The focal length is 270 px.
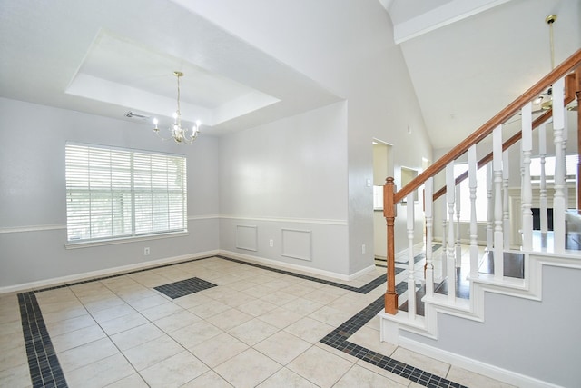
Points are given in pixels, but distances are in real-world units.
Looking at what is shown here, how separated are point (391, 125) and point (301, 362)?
430cm

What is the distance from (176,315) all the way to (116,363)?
772mm

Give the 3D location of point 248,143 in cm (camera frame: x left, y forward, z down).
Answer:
(80, 505, -96)

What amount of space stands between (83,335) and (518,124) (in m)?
7.70

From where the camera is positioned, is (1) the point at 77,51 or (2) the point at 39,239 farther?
(2) the point at 39,239

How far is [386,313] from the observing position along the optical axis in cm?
209

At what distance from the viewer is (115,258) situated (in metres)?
4.26

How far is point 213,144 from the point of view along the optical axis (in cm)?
561

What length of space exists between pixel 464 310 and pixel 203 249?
15.5 feet

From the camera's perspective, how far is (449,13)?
13.2ft

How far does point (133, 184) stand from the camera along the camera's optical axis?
454cm

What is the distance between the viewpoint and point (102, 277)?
156 inches

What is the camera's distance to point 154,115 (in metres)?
4.19

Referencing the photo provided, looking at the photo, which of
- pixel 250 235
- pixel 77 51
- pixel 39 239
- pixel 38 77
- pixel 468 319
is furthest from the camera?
pixel 250 235

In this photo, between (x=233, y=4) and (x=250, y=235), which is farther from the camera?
(x=250, y=235)

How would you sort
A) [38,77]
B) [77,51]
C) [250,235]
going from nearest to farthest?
[77,51] → [38,77] → [250,235]

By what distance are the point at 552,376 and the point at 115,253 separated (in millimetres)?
5088

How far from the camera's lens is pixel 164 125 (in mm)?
4750

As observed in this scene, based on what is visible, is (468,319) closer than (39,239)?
Yes

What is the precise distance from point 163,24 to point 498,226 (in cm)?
273

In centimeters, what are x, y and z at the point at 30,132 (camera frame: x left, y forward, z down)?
(348, 357, -83)

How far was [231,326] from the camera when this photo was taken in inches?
96.0

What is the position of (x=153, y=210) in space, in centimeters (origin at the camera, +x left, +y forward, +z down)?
(245, 477, 29)
